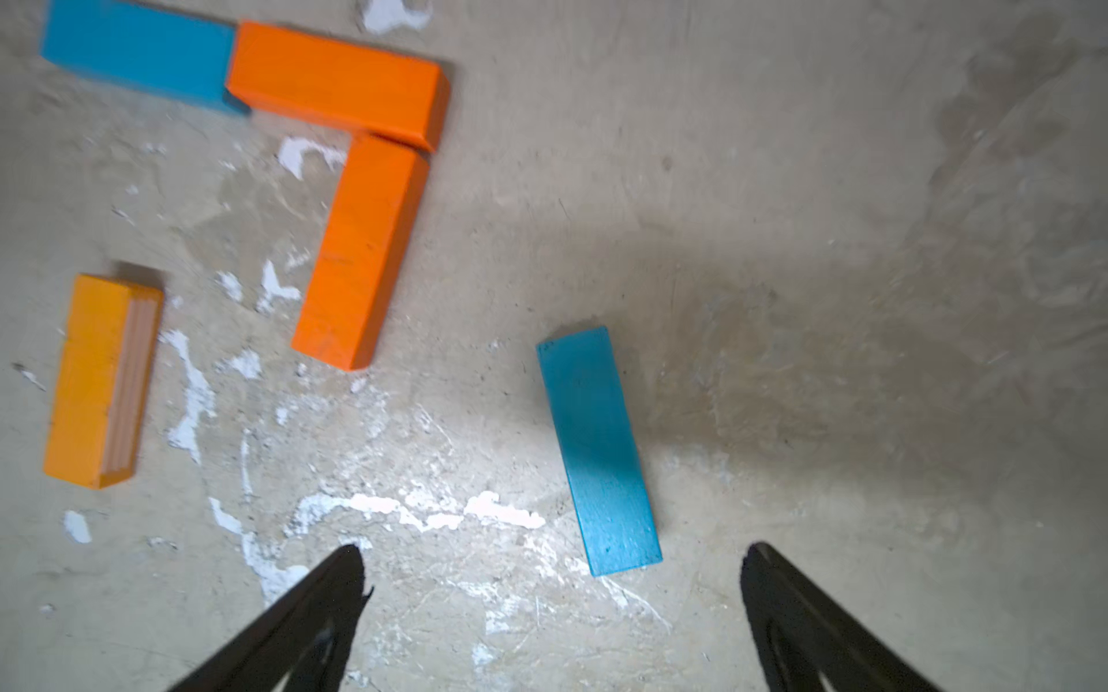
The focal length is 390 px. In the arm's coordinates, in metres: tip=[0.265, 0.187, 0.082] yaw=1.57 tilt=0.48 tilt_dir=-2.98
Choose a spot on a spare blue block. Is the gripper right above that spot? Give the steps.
Spare blue block: pixel (596, 448)
Spot straight below the gripper: (565, 483)
Error right in the image: about 0.012 m
Error up in the image: about 0.013 m
Image right, in the arm's axes = (cos(yaw), sin(yaw)) = (cos(1.57), sin(1.57)) = (0.001, 1.000)
Image up, in the arm's axes = (-sin(yaw), cos(yaw)) = (-1.000, 0.001)
Move = error right * image right + error up * image up = 0.012 * (0.001, 1.000) + 0.013 * (-1.000, 0.001) = (-0.013, 0.012) m
New position = tip + move = (0.265, 0.187) + (-0.013, 0.012) = (0.252, 0.199) m
Distance to move = sqrt((-0.013)^2 + 0.012^2) = 0.018 m
Lined up (within 0.02 m)? 0.018 < 0.02, so yes
